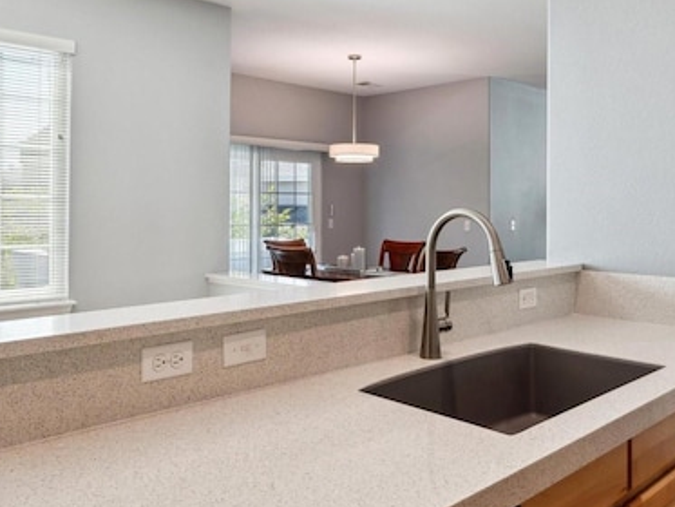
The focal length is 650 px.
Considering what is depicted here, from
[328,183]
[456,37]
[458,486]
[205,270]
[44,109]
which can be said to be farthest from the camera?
[328,183]

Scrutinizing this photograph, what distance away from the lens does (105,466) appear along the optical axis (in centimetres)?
110

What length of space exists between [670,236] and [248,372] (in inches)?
61.7

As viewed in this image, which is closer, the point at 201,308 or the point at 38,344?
the point at 38,344

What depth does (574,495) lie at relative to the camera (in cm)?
122

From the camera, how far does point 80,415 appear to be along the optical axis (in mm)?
1251

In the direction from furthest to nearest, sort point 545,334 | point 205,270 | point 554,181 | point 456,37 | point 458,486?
point 456,37 > point 205,270 > point 554,181 > point 545,334 > point 458,486

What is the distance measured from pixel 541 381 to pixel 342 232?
5860mm

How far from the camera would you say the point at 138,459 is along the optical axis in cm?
113

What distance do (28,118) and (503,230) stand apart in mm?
5017

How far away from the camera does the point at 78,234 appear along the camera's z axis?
3732 mm

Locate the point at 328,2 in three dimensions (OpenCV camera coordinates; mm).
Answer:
(-61, -1695, 4284)

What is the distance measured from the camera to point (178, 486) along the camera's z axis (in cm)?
102

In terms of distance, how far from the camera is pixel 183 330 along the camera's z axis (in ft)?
4.45

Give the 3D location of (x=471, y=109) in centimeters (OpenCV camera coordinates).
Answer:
(145, -157, 695)

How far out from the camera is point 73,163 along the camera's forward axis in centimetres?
368

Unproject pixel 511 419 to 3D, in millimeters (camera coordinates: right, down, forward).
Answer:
(501, 472, 1923)

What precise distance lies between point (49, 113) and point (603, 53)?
286 cm

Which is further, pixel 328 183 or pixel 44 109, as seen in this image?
pixel 328 183

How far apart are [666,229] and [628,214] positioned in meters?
0.14

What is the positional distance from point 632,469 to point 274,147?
5959 mm

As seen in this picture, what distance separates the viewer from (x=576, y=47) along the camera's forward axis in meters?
2.45

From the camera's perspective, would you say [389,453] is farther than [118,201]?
No
